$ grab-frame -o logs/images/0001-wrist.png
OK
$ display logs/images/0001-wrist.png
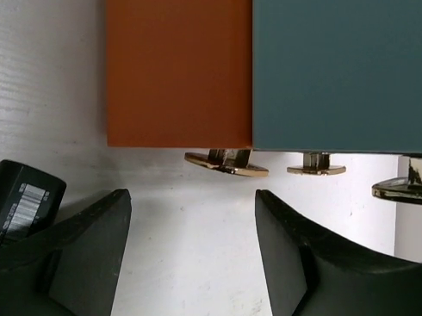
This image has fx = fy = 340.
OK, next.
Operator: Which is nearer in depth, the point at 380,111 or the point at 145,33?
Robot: point at 380,111
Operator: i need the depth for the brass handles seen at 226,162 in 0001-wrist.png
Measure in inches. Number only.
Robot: 5.3
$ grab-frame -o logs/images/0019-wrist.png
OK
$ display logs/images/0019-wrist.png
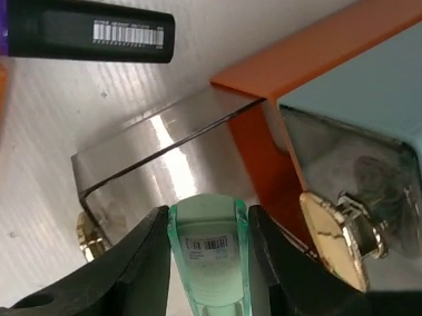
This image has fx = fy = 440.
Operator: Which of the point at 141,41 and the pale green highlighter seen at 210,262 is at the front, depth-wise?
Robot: pale green highlighter seen at 210,262
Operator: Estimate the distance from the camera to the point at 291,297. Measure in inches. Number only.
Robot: 2.8
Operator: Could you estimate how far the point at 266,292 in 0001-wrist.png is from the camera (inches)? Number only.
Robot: 9.5
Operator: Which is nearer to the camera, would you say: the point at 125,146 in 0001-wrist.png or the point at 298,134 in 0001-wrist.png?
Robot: point at 298,134 in 0001-wrist.png
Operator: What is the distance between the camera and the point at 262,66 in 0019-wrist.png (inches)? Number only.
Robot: 8.3
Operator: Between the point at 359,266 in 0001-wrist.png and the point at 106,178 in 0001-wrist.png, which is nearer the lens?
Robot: point at 359,266 in 0001-wrist.png
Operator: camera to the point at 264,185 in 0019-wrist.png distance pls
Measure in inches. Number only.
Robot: 10.0
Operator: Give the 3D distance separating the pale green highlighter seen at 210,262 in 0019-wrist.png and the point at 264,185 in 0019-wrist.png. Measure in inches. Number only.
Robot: 4.5
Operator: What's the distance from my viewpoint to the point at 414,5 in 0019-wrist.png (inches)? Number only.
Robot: 7.9
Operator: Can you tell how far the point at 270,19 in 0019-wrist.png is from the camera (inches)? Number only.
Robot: 9.3
